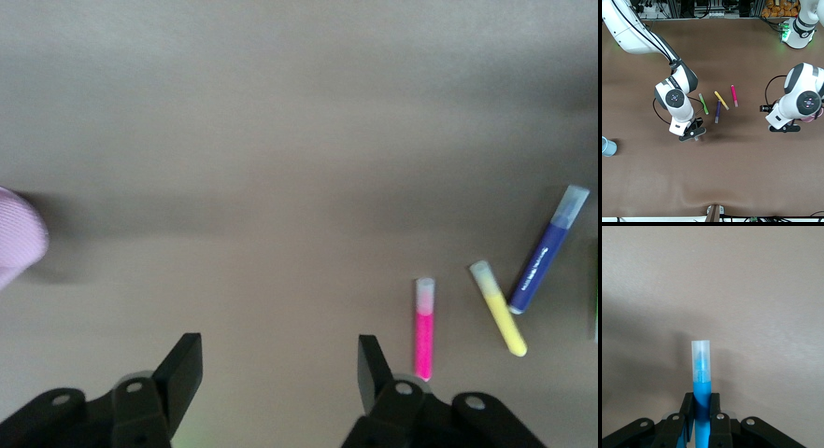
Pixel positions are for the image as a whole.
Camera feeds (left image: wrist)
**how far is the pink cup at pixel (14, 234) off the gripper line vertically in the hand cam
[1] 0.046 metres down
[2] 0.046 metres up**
[2]

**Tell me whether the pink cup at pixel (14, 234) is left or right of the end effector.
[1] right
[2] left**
[2]

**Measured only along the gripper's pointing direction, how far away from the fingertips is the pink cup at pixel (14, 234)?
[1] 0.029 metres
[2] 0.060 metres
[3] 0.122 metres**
[3]

